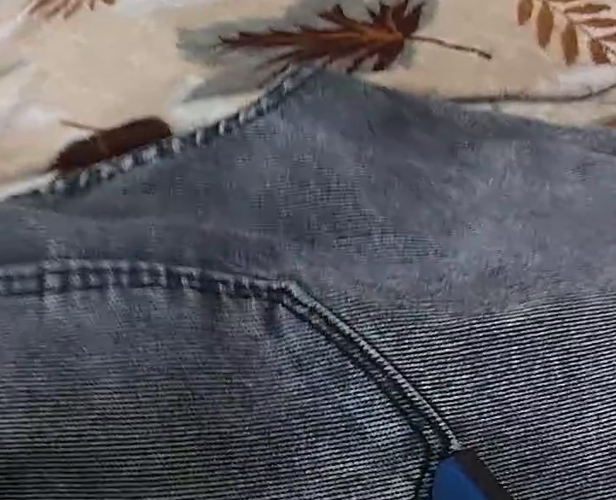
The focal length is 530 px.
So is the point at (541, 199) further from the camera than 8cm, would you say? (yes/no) Yes.
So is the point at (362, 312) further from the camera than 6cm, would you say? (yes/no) Yes.
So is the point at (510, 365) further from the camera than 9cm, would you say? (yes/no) Yes.
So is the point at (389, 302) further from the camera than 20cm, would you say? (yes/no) No.
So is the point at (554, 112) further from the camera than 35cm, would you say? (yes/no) No.
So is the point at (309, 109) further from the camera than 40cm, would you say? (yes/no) No.
